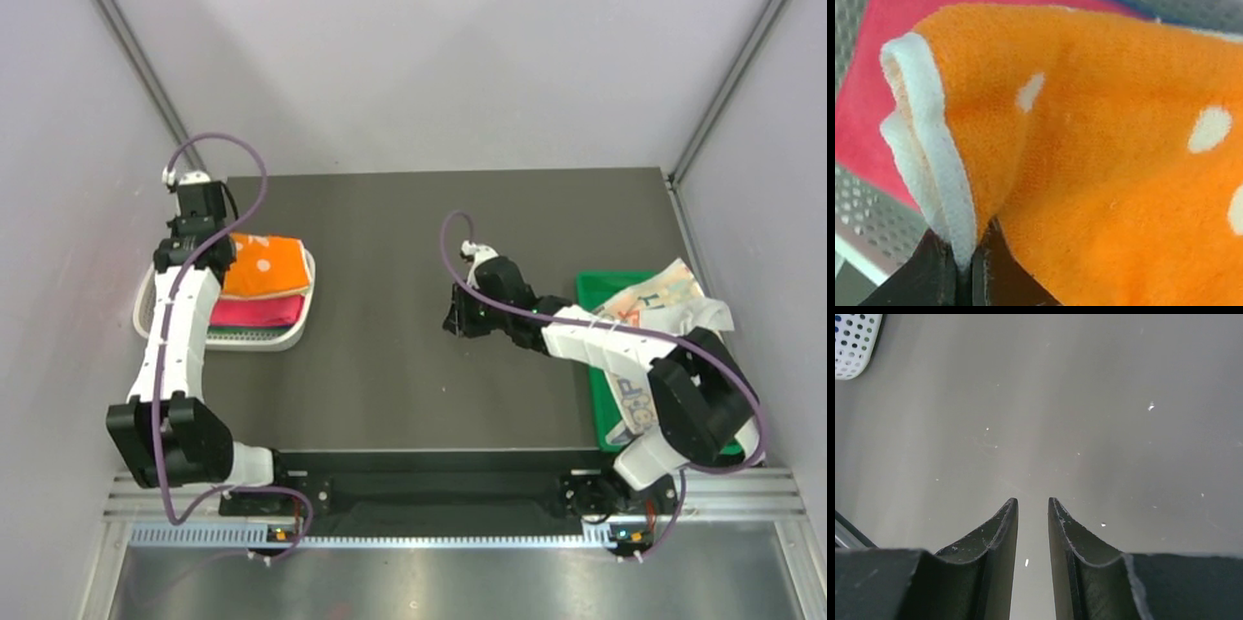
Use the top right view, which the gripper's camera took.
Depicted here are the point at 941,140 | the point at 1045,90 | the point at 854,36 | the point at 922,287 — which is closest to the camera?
the point at 922,287

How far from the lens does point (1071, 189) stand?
167 mm

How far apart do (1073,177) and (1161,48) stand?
0.048 metres

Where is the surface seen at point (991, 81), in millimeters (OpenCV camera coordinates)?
(-12, -17, 127)

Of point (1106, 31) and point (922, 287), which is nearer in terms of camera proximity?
point (922, 287)

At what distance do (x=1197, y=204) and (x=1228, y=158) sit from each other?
20 mm

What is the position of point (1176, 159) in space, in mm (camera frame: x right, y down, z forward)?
(46, 2, 188)

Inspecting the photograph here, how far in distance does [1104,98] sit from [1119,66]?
0.010 meters

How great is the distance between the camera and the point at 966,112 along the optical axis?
0.123 meters

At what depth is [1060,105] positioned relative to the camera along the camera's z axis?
0.153 meters

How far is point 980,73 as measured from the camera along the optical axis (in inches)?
4.85

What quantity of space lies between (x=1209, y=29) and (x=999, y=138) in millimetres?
217

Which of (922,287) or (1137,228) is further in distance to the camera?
(1137,228)

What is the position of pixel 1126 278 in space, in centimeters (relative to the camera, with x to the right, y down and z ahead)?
(2.9, 4.2, 18.5)

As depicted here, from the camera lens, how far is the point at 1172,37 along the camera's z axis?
0.172 m

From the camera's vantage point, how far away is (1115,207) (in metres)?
0.180

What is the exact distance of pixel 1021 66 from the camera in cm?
13.6

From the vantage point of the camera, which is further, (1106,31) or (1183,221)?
(1183,221)

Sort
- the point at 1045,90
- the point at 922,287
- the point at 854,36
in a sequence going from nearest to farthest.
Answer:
the point at 922,287 < the point at 1045,90 < the point at 854,36

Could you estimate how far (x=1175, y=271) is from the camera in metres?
0.197

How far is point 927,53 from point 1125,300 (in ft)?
0.370

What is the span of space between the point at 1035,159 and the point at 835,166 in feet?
0.823

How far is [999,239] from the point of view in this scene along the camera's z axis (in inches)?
4.79
